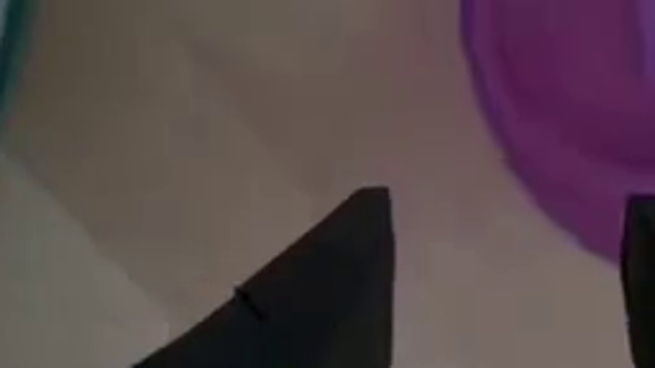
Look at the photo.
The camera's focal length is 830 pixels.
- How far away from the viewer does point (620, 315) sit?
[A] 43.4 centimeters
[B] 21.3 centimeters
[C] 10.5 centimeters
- [B] 21.3 centimeters
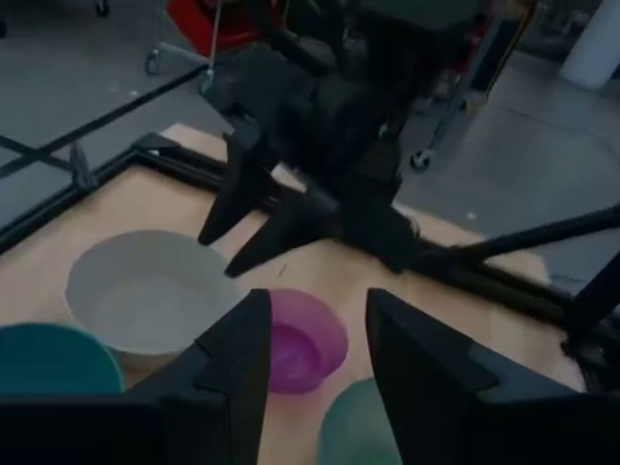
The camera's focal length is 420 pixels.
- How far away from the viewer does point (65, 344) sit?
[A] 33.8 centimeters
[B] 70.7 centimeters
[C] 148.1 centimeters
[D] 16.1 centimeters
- [A] 33.8 centimeters
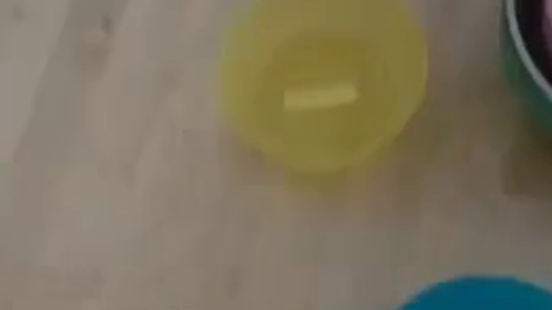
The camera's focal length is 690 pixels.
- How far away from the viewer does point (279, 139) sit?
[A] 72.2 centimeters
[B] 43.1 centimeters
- [B] 43.1 centimeters
